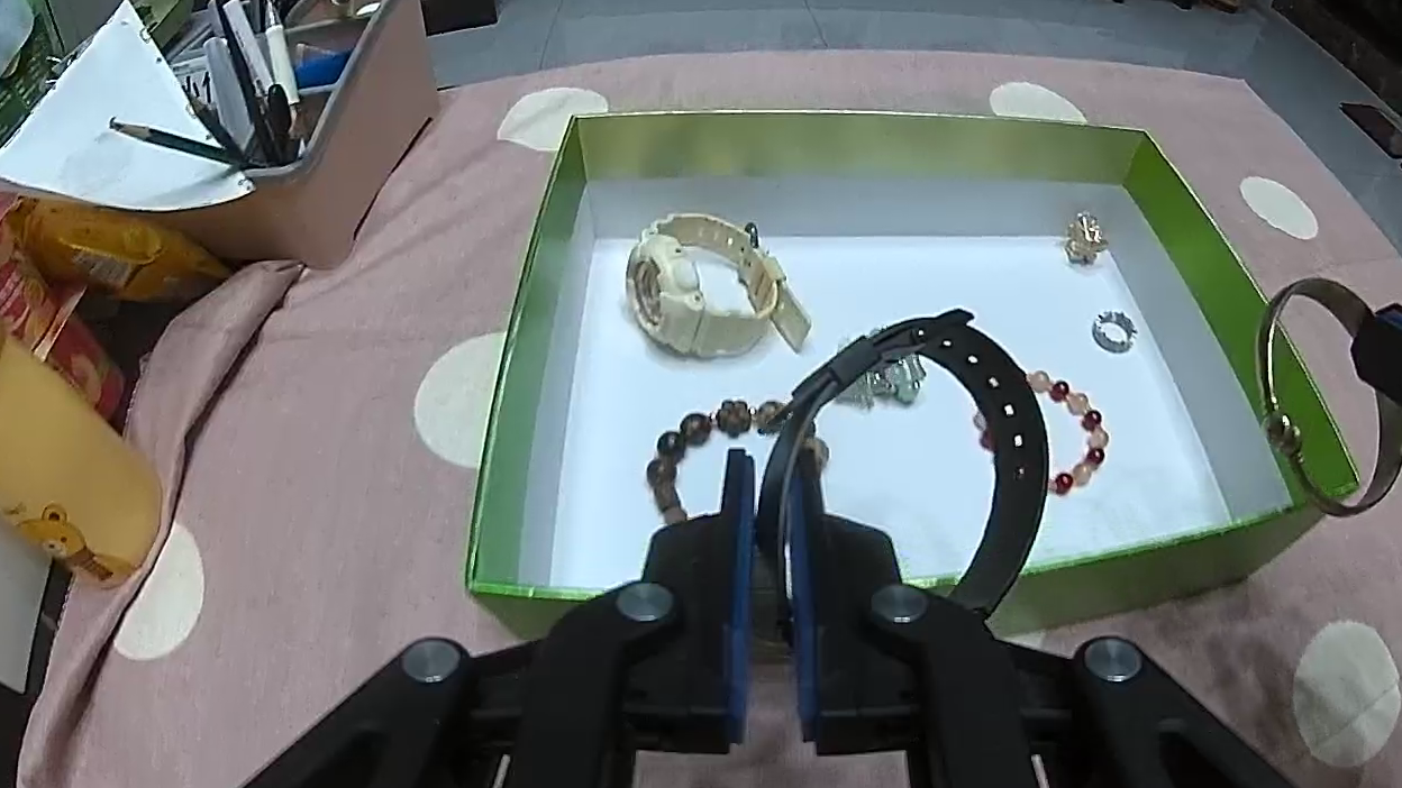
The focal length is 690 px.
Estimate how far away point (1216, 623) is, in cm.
20.3
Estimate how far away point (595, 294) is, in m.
0.306
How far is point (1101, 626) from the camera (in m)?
0.207
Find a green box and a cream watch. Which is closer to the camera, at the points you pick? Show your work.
Green box: at (881, 155), depth ~ 30.6 cm
Cream watch: at (668, 307), depth ~ 26.4 cm
Comparison: 26.4 < 30.6
Closer: cream watch
